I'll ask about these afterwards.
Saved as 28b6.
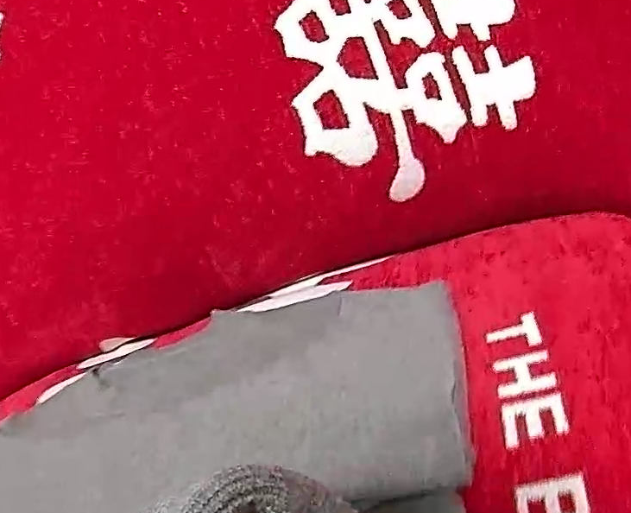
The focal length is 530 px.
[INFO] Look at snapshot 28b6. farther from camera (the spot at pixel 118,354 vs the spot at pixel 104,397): the spot at pixel 118,354
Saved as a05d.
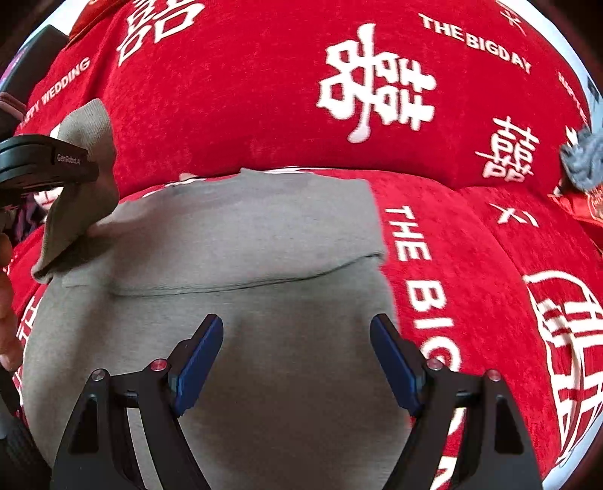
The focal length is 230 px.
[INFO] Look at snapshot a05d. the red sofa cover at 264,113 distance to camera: 12 inches
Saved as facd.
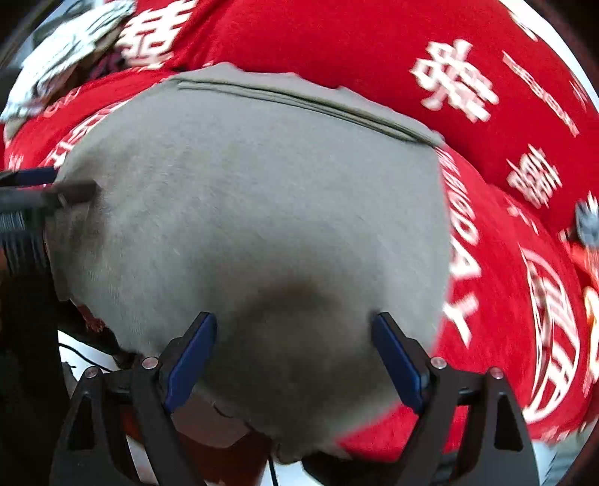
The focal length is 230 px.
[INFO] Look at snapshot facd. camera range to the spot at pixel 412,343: 3 inches
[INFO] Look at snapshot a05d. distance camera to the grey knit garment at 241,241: 8 inches
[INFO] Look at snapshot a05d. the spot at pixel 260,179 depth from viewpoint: 12 inches
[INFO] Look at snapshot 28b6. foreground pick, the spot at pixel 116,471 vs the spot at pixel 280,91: the spot at pixel 116,471
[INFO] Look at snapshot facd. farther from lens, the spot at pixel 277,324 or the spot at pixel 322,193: the spot at pixel 322,193
